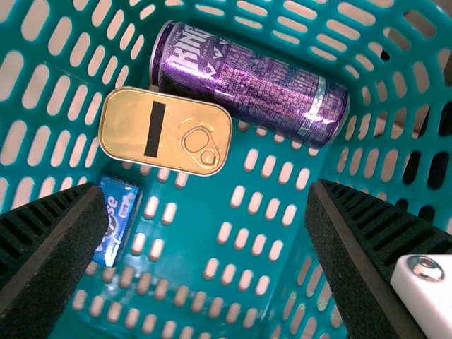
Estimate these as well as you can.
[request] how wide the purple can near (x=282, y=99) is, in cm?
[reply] 5.1
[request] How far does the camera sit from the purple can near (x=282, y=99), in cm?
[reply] 20.7
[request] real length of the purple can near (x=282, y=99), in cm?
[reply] 15.1
